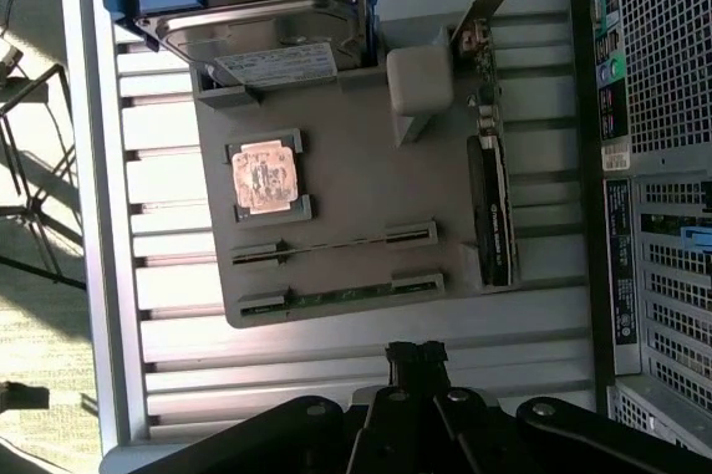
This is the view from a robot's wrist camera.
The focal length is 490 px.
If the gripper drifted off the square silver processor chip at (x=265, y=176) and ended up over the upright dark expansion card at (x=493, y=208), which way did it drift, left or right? right
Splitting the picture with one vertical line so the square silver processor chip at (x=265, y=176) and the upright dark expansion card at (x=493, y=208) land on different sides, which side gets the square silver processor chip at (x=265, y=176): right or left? left
